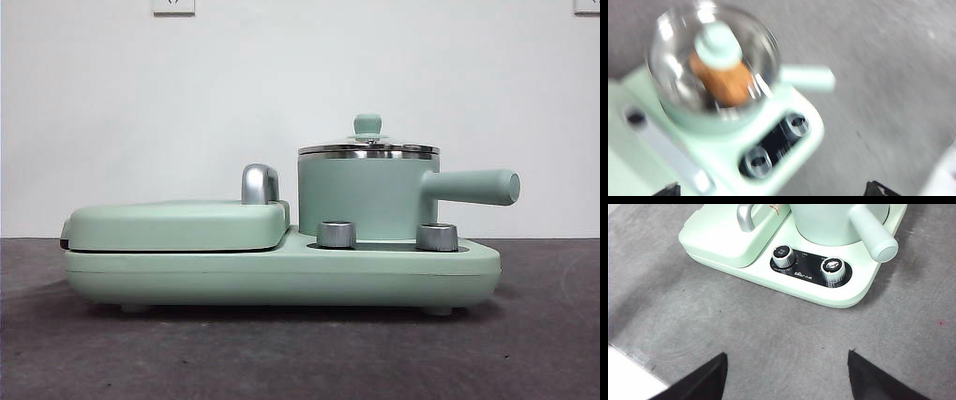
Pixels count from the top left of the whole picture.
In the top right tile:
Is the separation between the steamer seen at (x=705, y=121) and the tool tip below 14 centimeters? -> no
